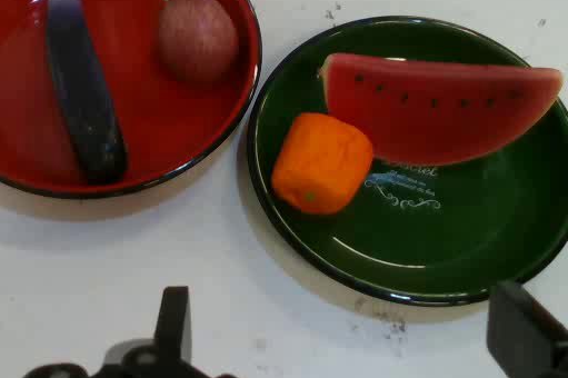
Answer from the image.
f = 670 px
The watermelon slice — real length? about 13.8 centimeters
